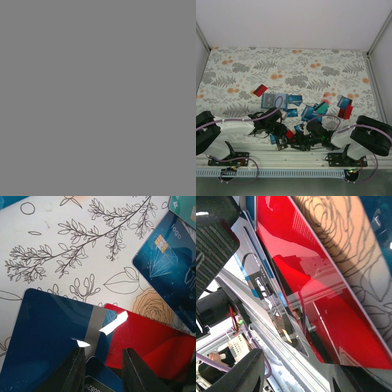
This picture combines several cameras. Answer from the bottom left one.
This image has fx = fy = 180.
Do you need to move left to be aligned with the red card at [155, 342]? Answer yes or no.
no
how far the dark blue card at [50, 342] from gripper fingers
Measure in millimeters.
30 millimeters
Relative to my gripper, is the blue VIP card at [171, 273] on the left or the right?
right
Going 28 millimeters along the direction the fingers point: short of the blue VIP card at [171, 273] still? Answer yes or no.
yes
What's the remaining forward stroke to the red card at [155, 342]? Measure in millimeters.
27 millimeters
